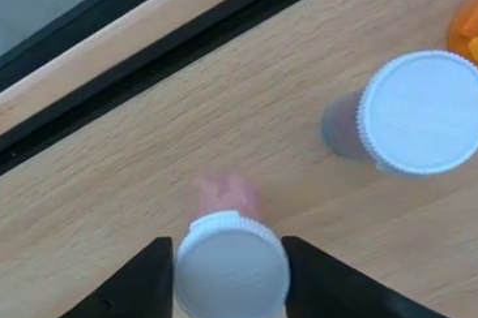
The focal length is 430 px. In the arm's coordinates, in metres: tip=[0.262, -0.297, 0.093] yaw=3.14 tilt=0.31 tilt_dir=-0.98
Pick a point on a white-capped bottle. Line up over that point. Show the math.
White-capped bottle: at (230, 270)
Going straight down, the gripper lands at: (237, 259)
Offset right in the picture ≈ 0.000 m
Offset up in the picture ≈ 0.002 m
Picture right, in the arm's axes = (cos(yaw), sin(yaw)) = (cos(3.14), sin(3.14)) = (-1.000, 0.002)
Picture up, in the arm's axes = (-sin(yaw), cos(yaw)) = (-0.002, -1.000)
Move = offset right × picture right + offset up × picture up = 0.000 × (-1.000, 0.002) + 0.002 × (-0.002, -1.000) = (0.000, -0.002) m
New position = tip + move = (0.262, -0.297) + (0.000, -0.002) = (0.262, -0.299) m
Length of the move = √(0.000² + (-0.002)²) = 0.002 m
Lined up before moving (within 0.02 m)? 0.002 < 0.02, so yes
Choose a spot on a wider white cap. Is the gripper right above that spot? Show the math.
Wider white cap: at (426, 111)
Going straight down, the gripper lands at: (237, 259)
Offset right in the picture ≈ 0.041 m
Offset up in the picture ≈ 0.036 m
Picture right, in the arm's axes = (cos(yaw), sin(yaw)) = (cos(3.14), sin(3.14)) = (-1.000, 0.002)
Picture up, in the arm's axes = (-sin(yaw), cos(yaw)) = (-0.002, -1.000)
Move = offset right × picture right + offset up × picture up = 0.041 × (-1.000, 0.002) + 0.036 × (-0.002, -1.000) = (-0.041, -0.036) m
New position = tip + move = (0.262, -0.297) + (-0.041, -0.036) = (0.221, -0.333) m
Length of the move = √((-0.041)² + (-0.036)²) = 0.055 m
Lined up (within 0.02 m)? 0.055 ≥ 0.02, so no
